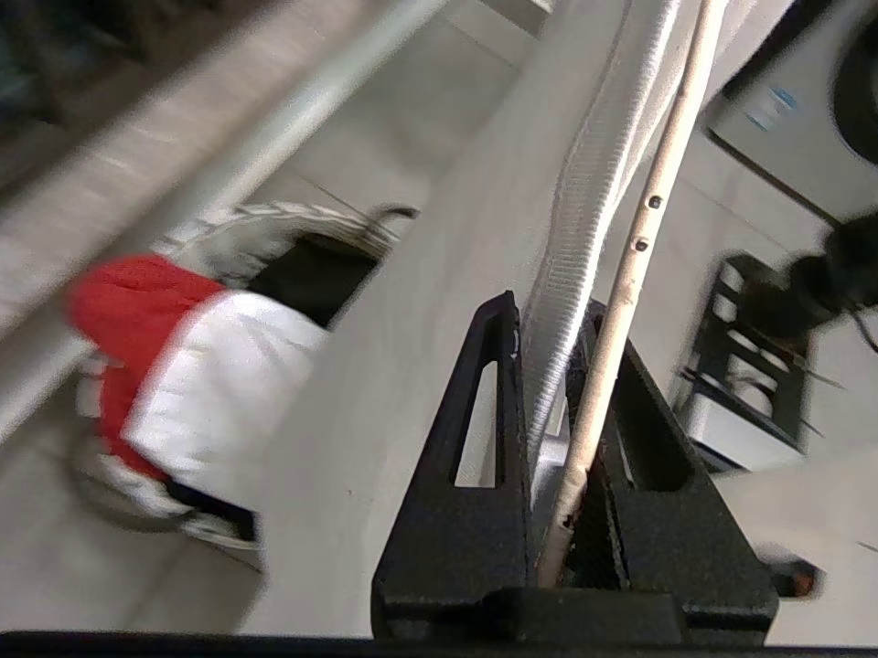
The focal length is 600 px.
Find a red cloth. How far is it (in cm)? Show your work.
Position in the image: (133, 298)
Opposite edges: (101, 435), (158, 256)
Size in the image = sqrt((158 - 101)^2 + (435 - 256)^2) = 188 px
Physical size: about 18.3 cm
Distance from the camera = focal length * physical size / size in the image = 600 * 18.3 / 188 = 58.4 cm
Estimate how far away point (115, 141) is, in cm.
71.9
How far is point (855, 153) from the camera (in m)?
1.332
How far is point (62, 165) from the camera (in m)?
0.668
